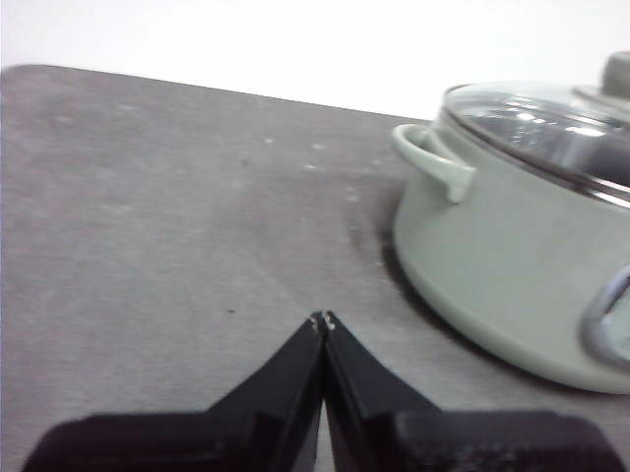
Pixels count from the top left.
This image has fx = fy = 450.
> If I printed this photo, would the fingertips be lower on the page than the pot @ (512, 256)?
Yes.
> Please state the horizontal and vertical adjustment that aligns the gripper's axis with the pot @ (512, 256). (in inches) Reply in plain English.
In the gripper's frame, pointing the fingers straight at the pot @ (512, 256) calls for a shift of 4.4 in to the right and 1.2 in down.
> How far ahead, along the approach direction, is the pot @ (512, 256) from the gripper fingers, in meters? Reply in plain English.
For the fingertips to be even with the pot @ (512, 256), the arm must advance 0.127 m.
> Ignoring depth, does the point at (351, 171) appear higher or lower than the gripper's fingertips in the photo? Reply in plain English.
The point at (351, 171) is higher in the photo.
